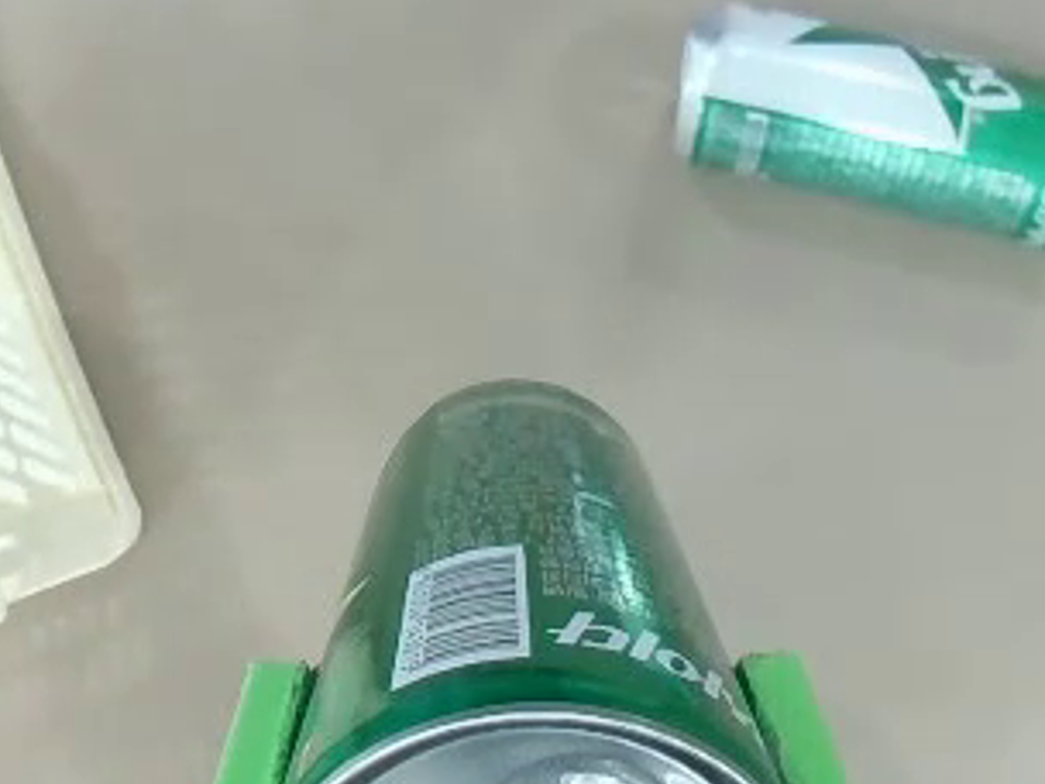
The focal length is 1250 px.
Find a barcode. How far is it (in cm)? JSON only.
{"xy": [465, 617], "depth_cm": 12.0}
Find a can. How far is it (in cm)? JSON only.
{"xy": [799, 101], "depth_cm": 34.9}
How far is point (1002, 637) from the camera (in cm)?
39.0
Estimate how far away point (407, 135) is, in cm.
41.2
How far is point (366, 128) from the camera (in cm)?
41.4
